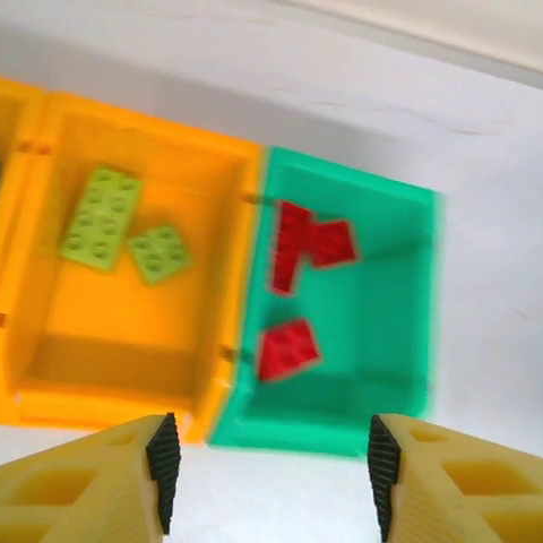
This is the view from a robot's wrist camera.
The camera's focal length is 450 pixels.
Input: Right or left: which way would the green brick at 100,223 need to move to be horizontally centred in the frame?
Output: Right
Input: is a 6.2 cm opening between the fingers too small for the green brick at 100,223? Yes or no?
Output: No
